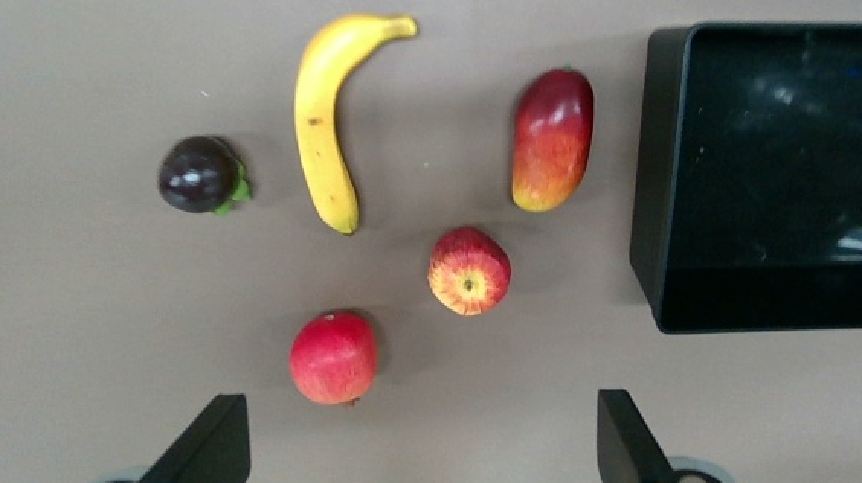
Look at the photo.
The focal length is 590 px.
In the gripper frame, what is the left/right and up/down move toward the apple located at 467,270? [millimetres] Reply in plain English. To line the gripper up with the apple located at 467,270 in its own frame, it should move 13mm to the right and 38mm down.
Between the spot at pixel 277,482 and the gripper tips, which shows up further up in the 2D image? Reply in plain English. The gripper tips are further up in the 2D image.
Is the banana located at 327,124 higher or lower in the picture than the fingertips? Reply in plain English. In the picture, the banana located at 327,124 appears higher than the fingertips.
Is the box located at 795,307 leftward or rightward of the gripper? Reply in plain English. In the photo, the box located at 795,307 is found to the right of the gripper.
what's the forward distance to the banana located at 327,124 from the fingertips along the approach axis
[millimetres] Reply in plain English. The axial distance from the jaws to the banana located at 327,124 is 311mm.
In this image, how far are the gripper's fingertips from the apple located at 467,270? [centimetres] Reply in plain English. The gap between the jaw tips and the apple located at 467,270 is about 31.9cm.
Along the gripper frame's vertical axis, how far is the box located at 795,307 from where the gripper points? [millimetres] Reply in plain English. For the arm to point straight at the box located at 795,307, its up/down shift in the end effector's frame is 72mm down.
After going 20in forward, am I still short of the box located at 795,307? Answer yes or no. No
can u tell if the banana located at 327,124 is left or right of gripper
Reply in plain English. In the photo, the banana located at 327,124 is found to the left of the gripper.
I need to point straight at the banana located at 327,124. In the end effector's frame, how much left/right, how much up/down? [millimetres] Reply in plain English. To center the banana located at 327,124 on the tool axis, the gripper moves 98mm to the left and 81mm up.
